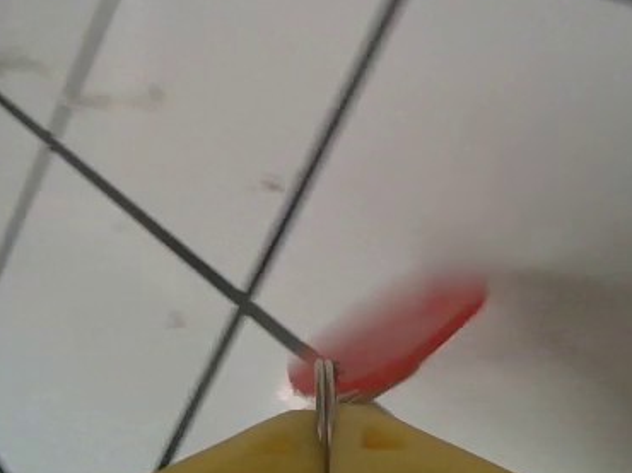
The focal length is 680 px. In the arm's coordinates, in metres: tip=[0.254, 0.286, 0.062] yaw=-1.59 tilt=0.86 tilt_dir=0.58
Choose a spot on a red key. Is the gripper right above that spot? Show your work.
Red key: at (390, 332)
Where the gripper would land: (469, 412)
Offset right in the image ~ -0.016 m
Offset up in the image ~ 0.017 m
Image right, in the arm's axes = (cos(yaw), sin(yaw)) = (cos(-1.59), sin(-1.59)) = (-0.019, -1.000)
Image up, in the arm's axes = (-sin(yaw), cos(yaw)) = (1.000, -0.019)
Move = offset right * image right + offset up * image up = -0.016 * (-0.019, -1.000) + 0.017 * (1.000, -0.019) = (0.017, 0.016) m
Target = tip + move = (0.254, 0.286) + (0.017, 0.016) = (0.271, 0.302) m
Distance to move = sqrt(0.017**2 + 0.016**2) = 0.023 m
Lined up (within 0.02 m)? 0.023 >= 0.02, so no
